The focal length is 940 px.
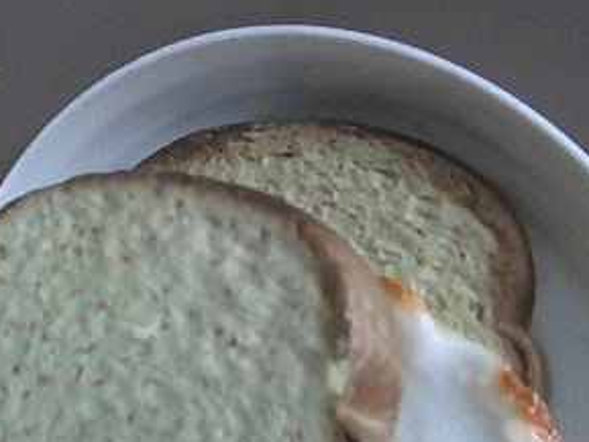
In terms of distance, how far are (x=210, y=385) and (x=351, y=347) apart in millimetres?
23

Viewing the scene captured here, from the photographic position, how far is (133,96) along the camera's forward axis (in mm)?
233

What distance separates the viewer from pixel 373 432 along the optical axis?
0.139m

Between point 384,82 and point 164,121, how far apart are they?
6.1cm

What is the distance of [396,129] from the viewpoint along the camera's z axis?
0.212 meters

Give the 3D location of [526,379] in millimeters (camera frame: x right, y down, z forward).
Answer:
(46, 32, 192)

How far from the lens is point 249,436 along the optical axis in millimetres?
141

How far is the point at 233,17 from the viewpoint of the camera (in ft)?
0.804

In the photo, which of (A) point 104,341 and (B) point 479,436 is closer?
(A) point 104,341

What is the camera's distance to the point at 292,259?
14.2 cm

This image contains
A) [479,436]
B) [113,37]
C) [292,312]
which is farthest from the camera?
[113,37]

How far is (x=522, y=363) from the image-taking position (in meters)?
0.193

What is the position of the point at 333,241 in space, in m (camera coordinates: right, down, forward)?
(0.006, 0.003, 0.147)

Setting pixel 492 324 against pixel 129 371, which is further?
pixel 492 324

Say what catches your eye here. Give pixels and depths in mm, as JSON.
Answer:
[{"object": "bottom slice", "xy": [420, 204], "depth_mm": 202}]

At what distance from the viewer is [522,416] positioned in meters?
0.185

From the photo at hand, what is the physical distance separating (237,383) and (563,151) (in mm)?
82
